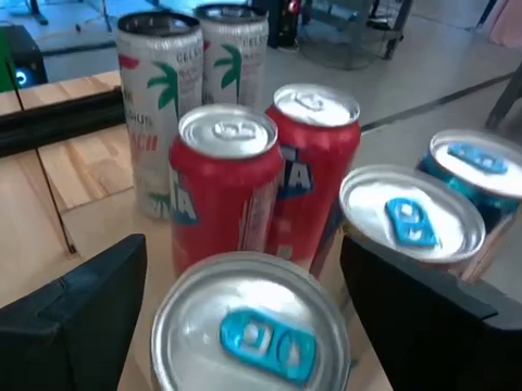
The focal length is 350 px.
Operator: What planar move lines the claw up with the glossy metal can @ column 502, row 177, no forward motion? I need it in m. Roughly is fine.
Robot: 0.11 m right, 0.01 m up.
Operator: How should the jaws travel relative to themselves to get to the red can @ column 225, row 158? I need it in m. Roughly is fine.
Robot: 0.01 m left, 0.01 m up, 0.07 m forward.
Operator: How much should the hand move in the plane at right angles to the fingers to point right at the silver can @ column 160, row 36? I need it in m. Roughly is fine.
Robot: 0.05 m left, 0.07 m up.
Operator: Report the distance the glossy metal can @ column 502, row 177 lies ahead of the fingertips along the gripper's heading. I need it in m. Roughly is fine.
Robot: 0.05 m.
Operator: The silver can @ column 160, row 36 — how far ahead of the fingertips along the approach axis? I need it in m. Roughly is fine.
Robot: 0.14 m.
